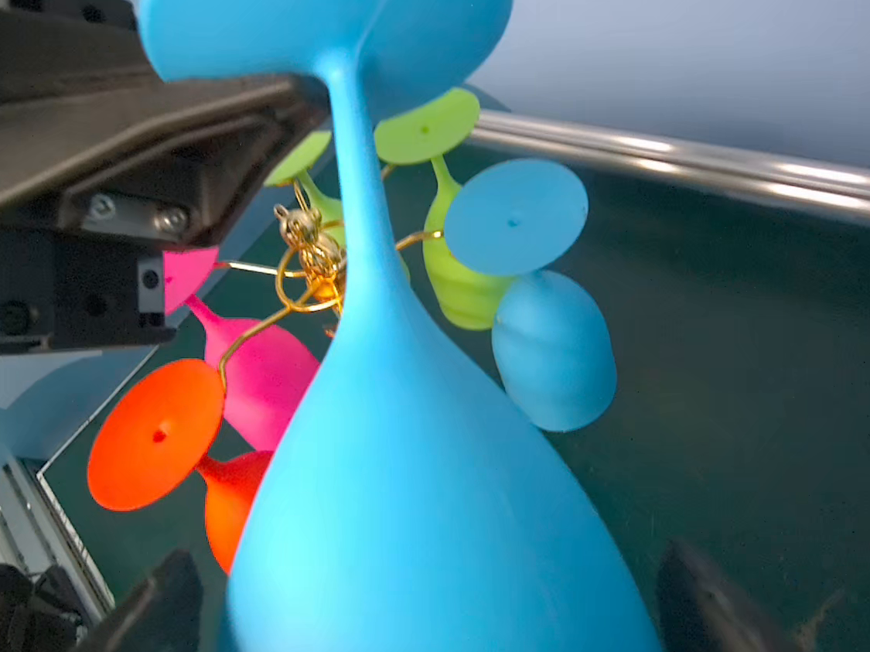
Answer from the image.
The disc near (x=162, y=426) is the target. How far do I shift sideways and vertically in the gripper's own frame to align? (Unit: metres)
Move 0.127 m left and 0.096 m down.
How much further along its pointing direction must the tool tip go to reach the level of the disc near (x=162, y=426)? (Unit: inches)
I'd say 5.6 in.
